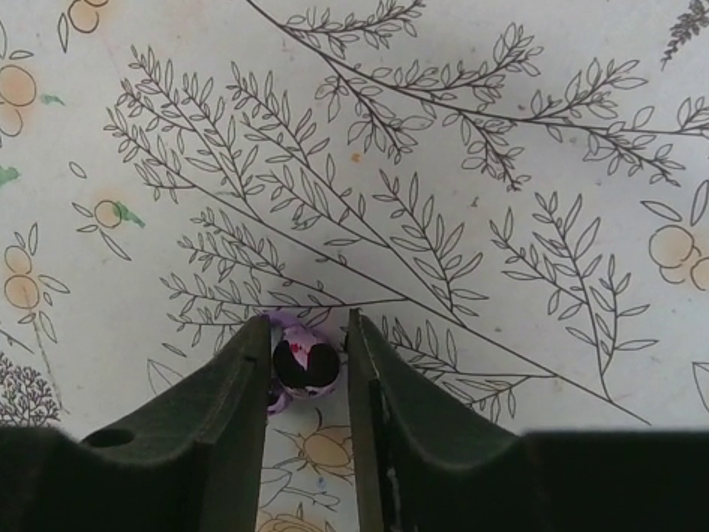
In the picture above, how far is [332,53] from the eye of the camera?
13.6cm

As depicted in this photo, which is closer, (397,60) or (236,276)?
(397,60)

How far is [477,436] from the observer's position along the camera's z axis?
0.077 m

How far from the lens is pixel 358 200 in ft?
0.473

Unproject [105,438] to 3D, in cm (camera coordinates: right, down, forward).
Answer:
(-3.2, 2.2, 7.3)

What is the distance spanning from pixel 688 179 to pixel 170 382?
0.466 feet

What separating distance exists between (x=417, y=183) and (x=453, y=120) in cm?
1.6

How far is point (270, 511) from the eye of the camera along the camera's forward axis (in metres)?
0.176

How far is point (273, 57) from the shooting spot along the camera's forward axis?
0.455 ft

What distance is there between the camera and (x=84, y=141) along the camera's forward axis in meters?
0.154

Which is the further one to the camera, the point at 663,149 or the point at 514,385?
the point at 514,385

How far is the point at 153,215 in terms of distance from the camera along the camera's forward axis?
6.16 inches

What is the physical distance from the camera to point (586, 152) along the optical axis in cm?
13.1

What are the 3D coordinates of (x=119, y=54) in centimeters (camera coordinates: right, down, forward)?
(-6.0, -5.4, 14.6)

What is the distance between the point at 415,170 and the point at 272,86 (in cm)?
4.0

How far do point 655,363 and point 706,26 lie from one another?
0.241ft

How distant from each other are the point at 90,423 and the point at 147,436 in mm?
124

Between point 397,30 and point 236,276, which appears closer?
point 397,30

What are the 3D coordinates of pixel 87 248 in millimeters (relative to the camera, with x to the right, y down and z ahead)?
(-76, -5, 163)

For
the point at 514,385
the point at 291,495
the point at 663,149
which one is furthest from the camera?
the point at 291,495

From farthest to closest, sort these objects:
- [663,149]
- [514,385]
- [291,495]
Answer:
1. [291,495]
2. [514,385]
3. [663,149]

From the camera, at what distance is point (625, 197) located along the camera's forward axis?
0.132 metres

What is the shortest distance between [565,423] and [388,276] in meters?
0.057
